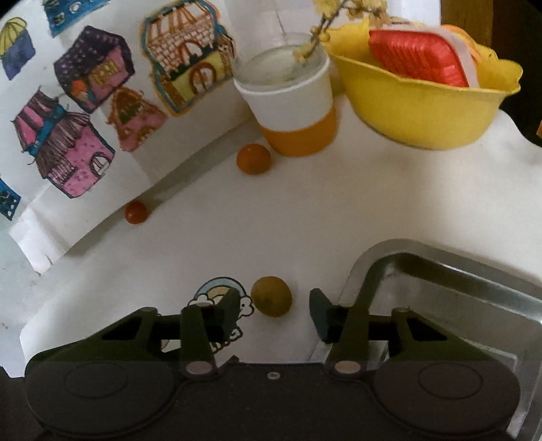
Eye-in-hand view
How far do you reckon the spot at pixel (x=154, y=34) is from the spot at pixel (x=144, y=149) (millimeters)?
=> approx 106 millimeters
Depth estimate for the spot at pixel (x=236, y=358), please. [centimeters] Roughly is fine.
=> The spot at pixel (x=236, y=358) sits about 16 centimeters away.
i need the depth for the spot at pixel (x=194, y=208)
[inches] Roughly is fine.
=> 10 inches or so.
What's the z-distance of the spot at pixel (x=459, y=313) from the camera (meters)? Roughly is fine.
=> Maybe 0.13 meters.
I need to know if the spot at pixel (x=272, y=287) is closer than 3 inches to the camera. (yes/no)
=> No.
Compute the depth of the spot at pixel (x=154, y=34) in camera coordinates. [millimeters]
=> I'd estimate 143 millimeters.
